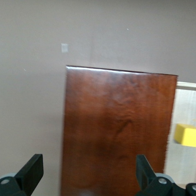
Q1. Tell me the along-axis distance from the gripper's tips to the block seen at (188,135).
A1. 25.2 cm

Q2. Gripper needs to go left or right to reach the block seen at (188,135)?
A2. right

